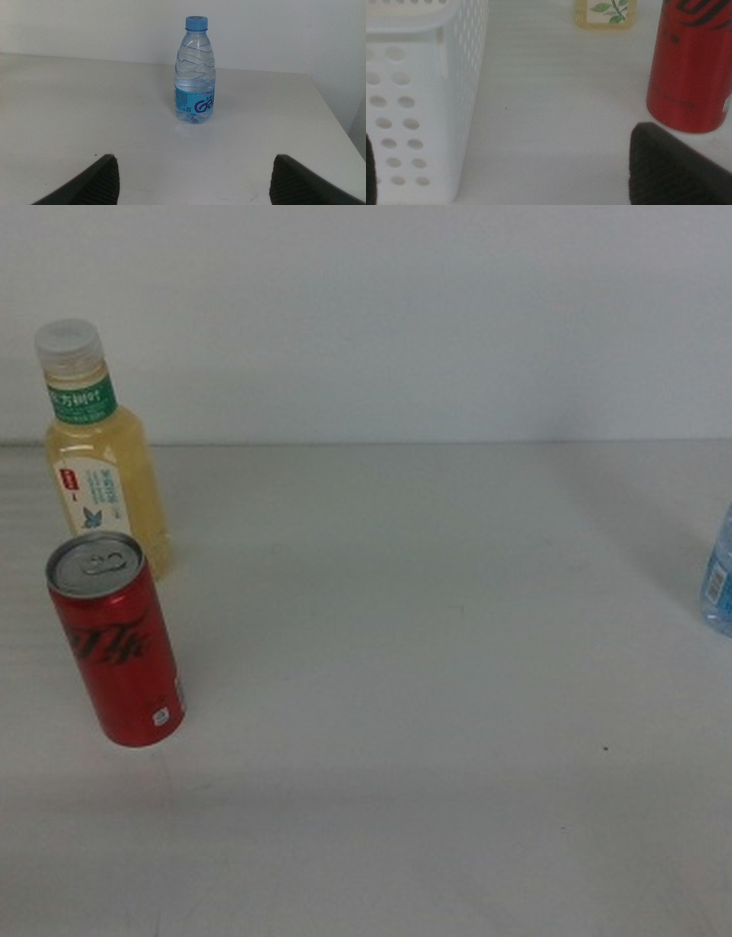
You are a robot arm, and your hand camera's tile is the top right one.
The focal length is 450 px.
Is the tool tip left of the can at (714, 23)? Yep.
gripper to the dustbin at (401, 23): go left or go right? Aligning the TCP with the dustbin at (401, 23) requires a shift to the left.
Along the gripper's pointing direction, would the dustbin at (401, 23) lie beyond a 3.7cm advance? Yep.
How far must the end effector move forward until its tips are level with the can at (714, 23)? The remaining forward travel before the fingers are even with the can at (714, 23) is 6.5in.
